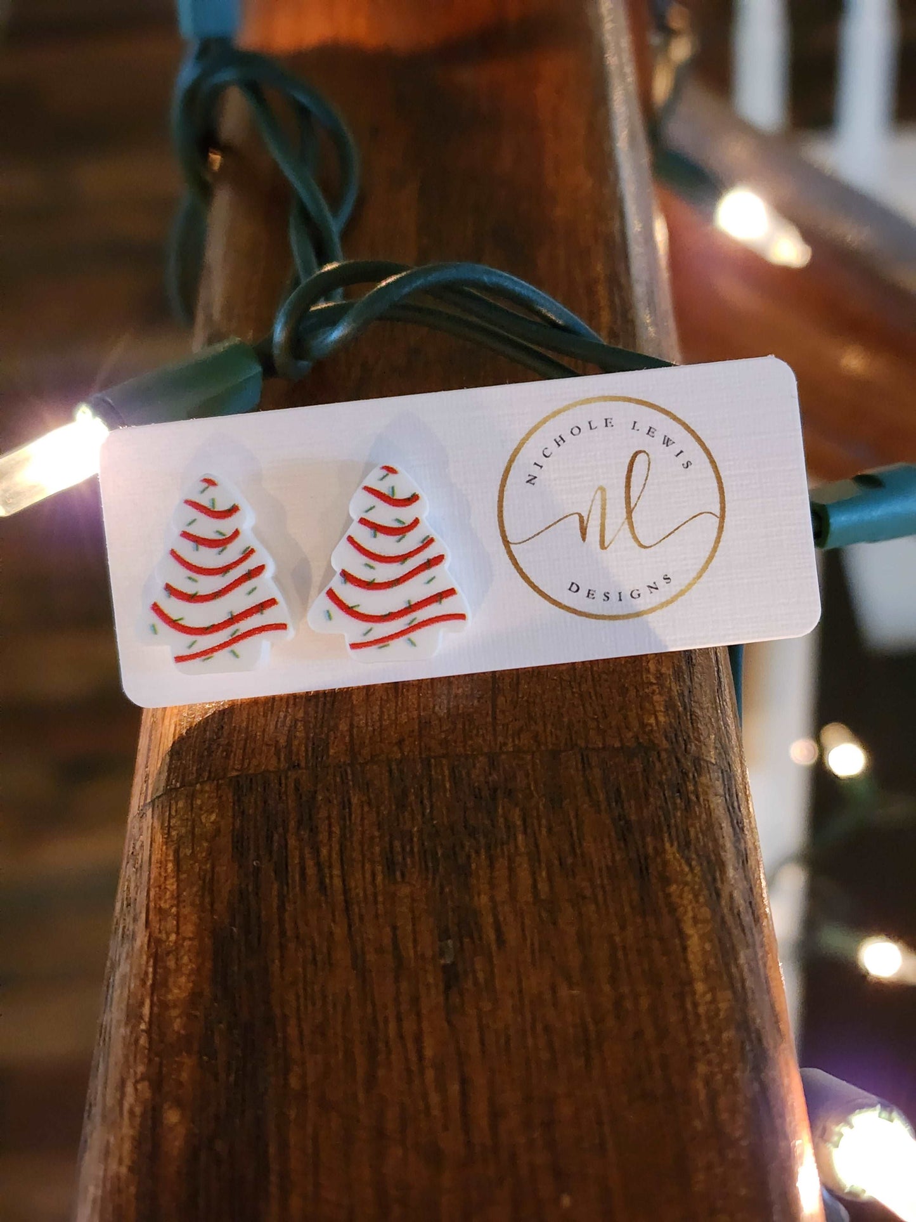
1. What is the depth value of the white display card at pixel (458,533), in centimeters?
12.2 centimeters or so.
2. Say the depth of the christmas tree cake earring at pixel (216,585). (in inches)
4.7 inches from the camera.
